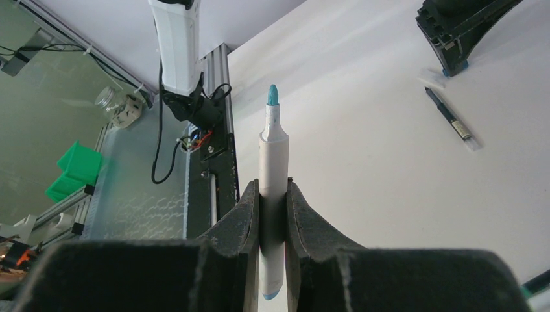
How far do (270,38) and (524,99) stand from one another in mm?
541

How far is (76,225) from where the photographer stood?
0.73 metres

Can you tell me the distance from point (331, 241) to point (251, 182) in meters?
0.07

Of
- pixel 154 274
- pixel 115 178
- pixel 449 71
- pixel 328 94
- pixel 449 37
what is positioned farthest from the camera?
pixel 115 178

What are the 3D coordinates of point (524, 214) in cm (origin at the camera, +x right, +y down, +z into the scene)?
(25.0, 5.9, 27.9)

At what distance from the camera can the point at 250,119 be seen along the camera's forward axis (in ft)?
1.92

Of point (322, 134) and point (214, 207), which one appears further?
point (214, 207)

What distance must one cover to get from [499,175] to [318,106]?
11.10 inches

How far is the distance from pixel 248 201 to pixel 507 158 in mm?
335

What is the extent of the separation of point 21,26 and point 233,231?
0.95 m

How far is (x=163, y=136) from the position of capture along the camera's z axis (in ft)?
2.43

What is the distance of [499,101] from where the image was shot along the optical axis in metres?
0.34

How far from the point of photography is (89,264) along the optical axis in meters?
0.03

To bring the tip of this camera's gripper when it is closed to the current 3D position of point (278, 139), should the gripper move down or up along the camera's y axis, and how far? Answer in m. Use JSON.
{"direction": "up", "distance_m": 0.023}

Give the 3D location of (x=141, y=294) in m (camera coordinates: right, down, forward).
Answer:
(-0.015, 0.015, 0.031)

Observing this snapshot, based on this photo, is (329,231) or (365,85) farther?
(365,85)

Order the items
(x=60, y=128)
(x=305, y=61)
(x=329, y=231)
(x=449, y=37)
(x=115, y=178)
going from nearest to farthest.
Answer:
(x=329, y=231)
(x=449, y=37)
(x=305, y=61)
(x=115, y=178)
(x=60, y=128)

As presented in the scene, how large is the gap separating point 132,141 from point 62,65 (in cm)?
208.1

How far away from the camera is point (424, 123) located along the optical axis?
38.1 cm

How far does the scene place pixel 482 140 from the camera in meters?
0.33

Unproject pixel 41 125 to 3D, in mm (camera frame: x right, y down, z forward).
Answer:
(-1740, -227, 2038)

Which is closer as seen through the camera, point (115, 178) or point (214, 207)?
point (214, 207)

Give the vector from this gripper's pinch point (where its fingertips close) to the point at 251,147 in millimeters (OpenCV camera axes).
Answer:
(-47, -33, 393)

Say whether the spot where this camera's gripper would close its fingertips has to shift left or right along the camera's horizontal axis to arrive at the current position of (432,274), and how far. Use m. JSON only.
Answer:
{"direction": "right", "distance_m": 0.020}

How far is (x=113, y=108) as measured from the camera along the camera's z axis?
2.780ft

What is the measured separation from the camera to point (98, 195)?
77.9 cm

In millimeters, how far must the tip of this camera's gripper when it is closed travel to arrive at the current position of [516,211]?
284
